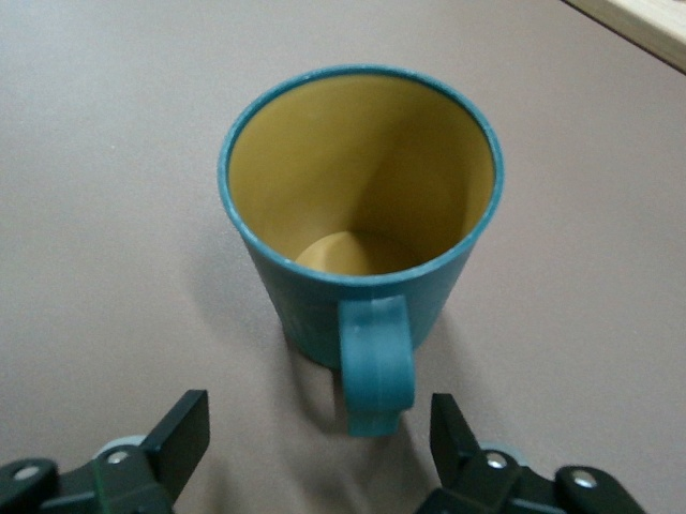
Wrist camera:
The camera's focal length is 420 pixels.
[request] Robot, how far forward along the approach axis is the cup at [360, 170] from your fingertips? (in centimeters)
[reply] The cup at [360, 170] is 2.1 centimeters ahead.
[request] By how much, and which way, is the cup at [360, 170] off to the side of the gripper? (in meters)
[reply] My estimate is 0.016 meters right.
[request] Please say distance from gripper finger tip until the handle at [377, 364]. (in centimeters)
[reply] My estimate: 7.7 centimeters.
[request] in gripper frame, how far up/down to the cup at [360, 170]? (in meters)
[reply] Go 0.099 meters up.
